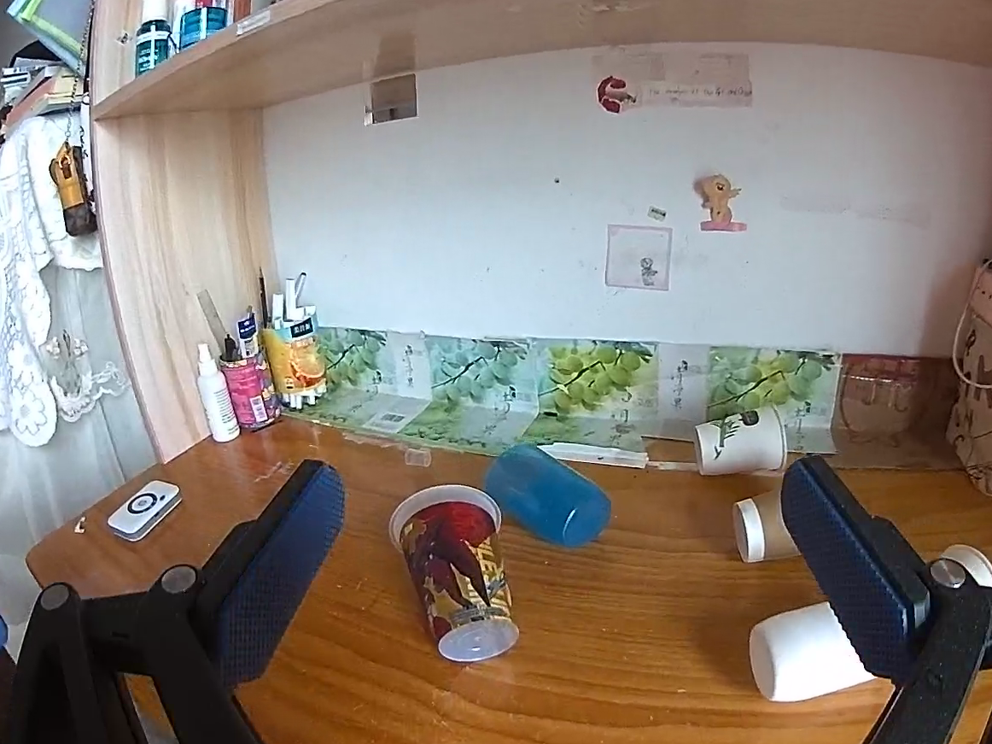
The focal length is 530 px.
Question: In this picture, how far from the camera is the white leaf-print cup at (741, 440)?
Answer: 19.0 inches

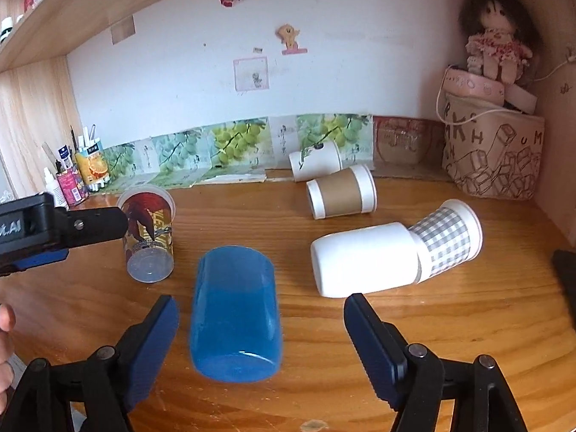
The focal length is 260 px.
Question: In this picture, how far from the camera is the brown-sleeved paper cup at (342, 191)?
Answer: 12.6 inches

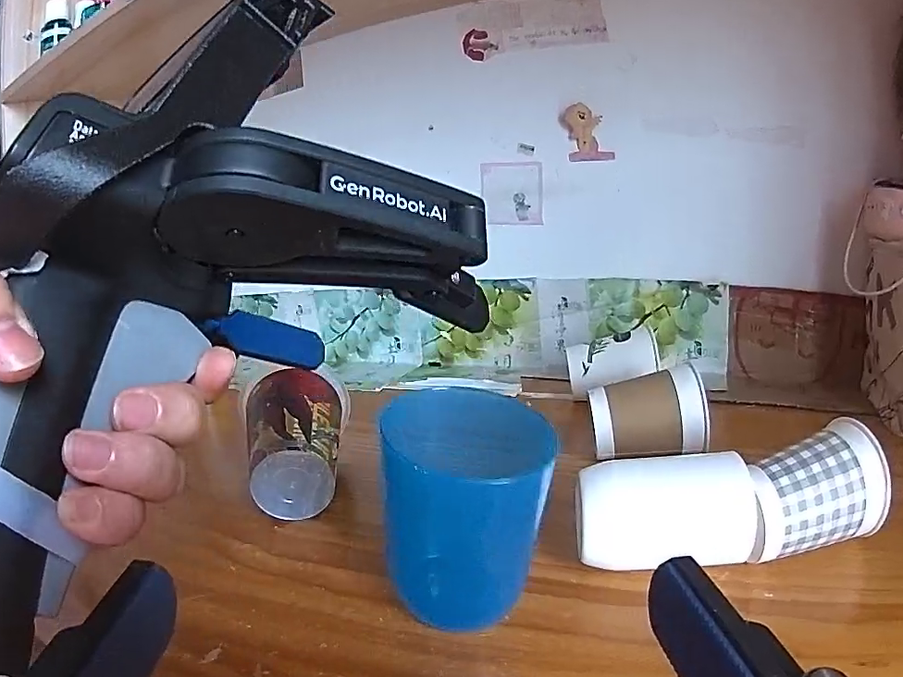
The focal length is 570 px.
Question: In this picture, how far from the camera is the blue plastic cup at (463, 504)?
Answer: 8.2 inches

